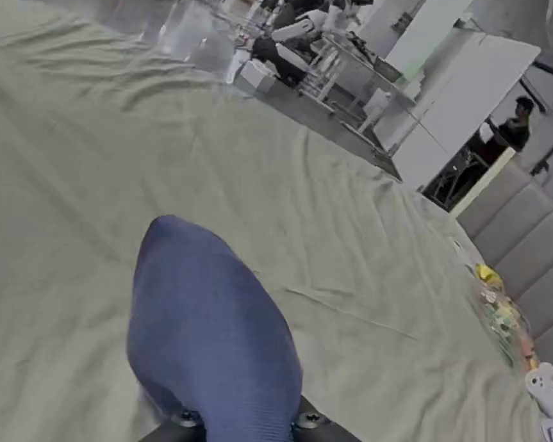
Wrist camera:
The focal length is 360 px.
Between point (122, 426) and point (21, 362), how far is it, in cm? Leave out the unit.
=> 9.4
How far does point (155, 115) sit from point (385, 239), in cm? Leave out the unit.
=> 53.5
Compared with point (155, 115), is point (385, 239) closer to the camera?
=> no
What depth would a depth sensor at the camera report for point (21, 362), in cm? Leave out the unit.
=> 22.2
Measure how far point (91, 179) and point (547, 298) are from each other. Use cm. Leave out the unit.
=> 123.2
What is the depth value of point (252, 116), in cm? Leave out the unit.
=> 93.3
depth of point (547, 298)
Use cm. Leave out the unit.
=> 92.8
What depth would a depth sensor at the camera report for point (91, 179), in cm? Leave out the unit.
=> 42.4
